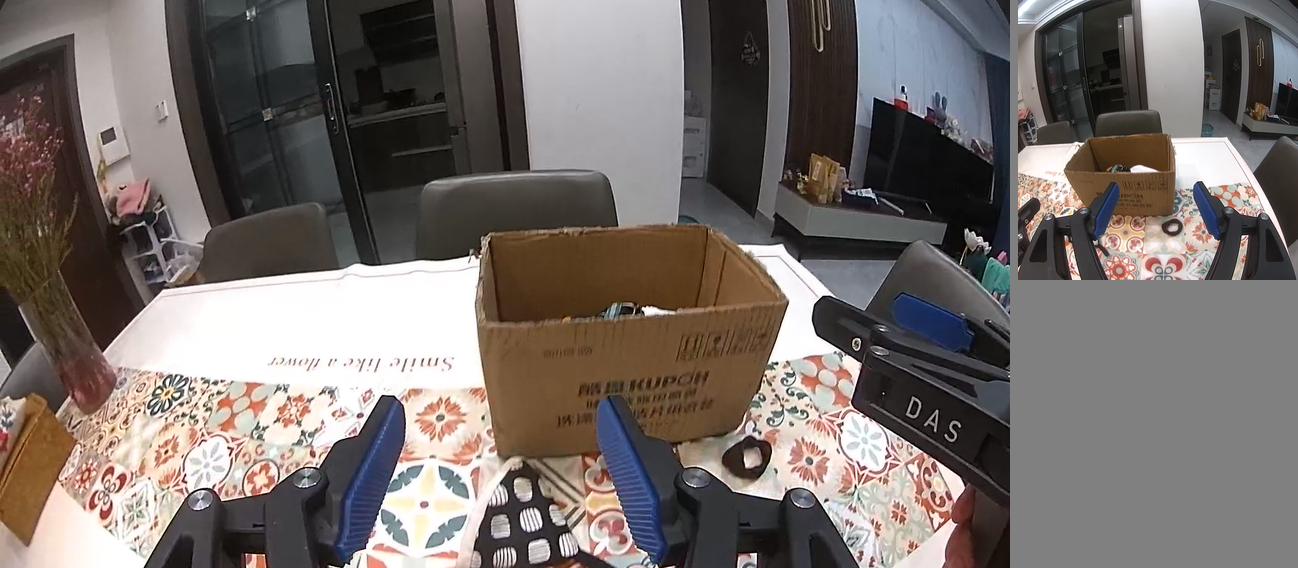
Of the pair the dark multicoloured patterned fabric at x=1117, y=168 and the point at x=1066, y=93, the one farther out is the point at x=1066, y=93.
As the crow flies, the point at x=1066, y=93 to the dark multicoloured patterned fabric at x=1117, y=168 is 1.73 m.
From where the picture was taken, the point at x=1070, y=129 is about 0.70 m away.
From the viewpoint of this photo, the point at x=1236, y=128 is 2.37 m away.
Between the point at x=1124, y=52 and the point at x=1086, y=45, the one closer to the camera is the point at x=1124, y=52.
